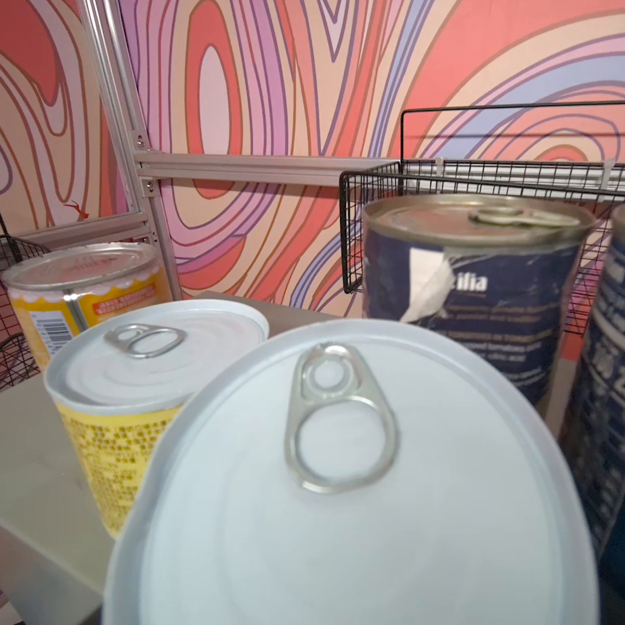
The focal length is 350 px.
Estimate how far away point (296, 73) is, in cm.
43.4
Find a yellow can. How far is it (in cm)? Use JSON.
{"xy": [75, 287], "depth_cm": 15.9}
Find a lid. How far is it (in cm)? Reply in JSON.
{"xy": [134, 365], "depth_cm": 12.7}
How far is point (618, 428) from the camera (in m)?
0.08
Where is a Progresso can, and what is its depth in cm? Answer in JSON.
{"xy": [468, 261], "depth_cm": 8.8}
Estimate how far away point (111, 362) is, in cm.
12.9
